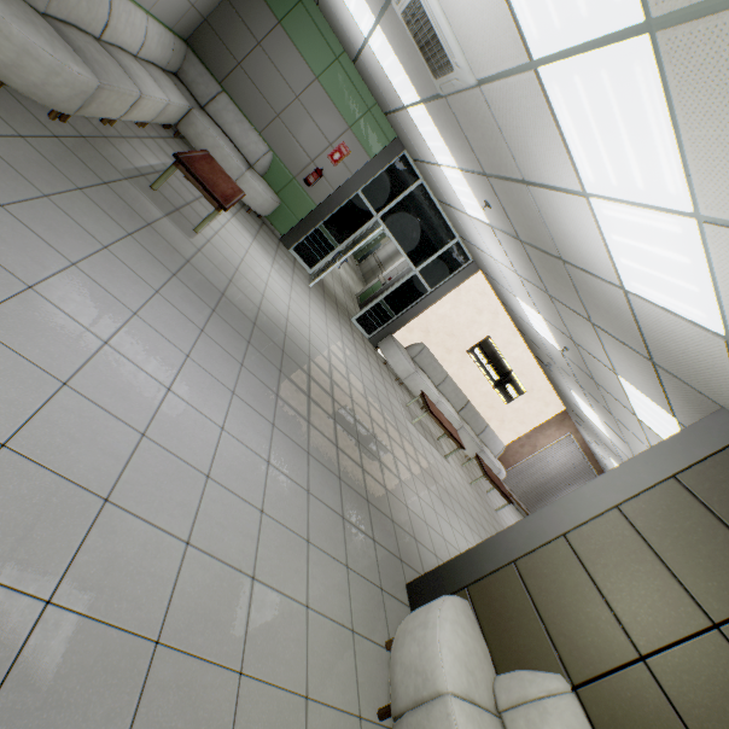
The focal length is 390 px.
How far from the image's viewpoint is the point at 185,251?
4386 millimetres

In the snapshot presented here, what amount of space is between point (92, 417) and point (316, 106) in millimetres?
7534

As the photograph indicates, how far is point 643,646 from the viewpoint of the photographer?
2599mm

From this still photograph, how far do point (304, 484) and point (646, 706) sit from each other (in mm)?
2767

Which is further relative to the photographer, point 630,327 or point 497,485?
point 497,485

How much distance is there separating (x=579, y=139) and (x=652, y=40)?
916 millimetres

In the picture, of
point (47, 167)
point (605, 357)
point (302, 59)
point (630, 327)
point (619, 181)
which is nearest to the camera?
point (619, 181)

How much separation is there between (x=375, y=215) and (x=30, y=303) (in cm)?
735

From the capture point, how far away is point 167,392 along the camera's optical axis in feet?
9.13

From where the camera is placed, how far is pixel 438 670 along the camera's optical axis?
8.20ft

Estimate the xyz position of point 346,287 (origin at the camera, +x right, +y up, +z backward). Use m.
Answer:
(-0.56, 2.50, -12.52)

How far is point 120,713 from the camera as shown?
1514 millimetres

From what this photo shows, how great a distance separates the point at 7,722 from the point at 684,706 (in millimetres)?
3372

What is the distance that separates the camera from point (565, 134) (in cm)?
269

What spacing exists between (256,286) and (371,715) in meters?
4.87

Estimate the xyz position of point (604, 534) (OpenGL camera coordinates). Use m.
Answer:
(1.97, -1.39, -3.17)

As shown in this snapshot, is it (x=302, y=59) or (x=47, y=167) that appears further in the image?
(x=302, y=59)

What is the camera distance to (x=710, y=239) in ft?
6.97

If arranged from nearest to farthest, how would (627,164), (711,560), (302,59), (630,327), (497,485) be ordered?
(627,164), (711,560), (630,327), (302,59), (497,485)

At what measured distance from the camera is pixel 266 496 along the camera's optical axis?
2995 millimetres

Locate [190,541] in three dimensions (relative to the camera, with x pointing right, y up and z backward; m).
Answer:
(-0.99, -1.00, -2.22)

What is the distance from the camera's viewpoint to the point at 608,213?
2.84m

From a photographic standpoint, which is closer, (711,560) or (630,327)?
(711,560)
